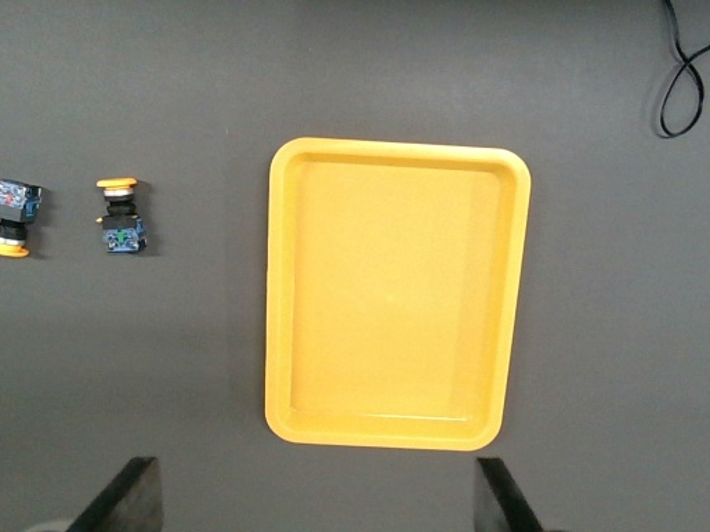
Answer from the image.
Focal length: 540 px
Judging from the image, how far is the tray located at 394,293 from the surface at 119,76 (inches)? 14.6
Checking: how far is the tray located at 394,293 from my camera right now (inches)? 23.4
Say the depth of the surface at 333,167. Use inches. 22.4
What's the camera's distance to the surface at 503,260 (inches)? 22.5
